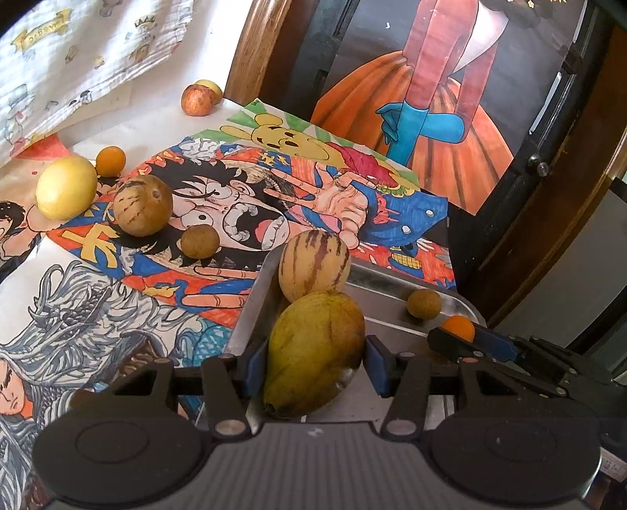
Q1. What's the straight distance from the metal tray at pixel column 254, row 302 over to point column 300, row 392?
A1. 76 millimeters

Q2. What depth would a depth sensor at the camera report for point column 84, row 370?
A2. 110 millimeters

Q3. How much further from the camera does the metal tray at pixel column 254, row 302 appear to be than the yellow-green mango at pixel column 313, row 349?
A3. 59 millimeters

Q4. What depth does the camera see the brown striped fruit at pixel column 142, row 204 at?
A4. 173 millimeters

Q5. How far away does the small brown round fruit at pixel column 423, row 303 sit from the point where this was shot?
A5. 220 millimeters

Q6. Okay, the striped pepino melon at pixel column 313, row 264 versus the small orange fruit at pixel column 110, row 161: which one's closer to the camera?
A6. The striped pepino melon

Q7. What's the depth of the cartoon-print cloth at pixel column 235, row 204 in this frame?
A7. 267 millimeters

Q8. For this image, determine the depth of point column 512, row 341.
A8. 180 millimeters

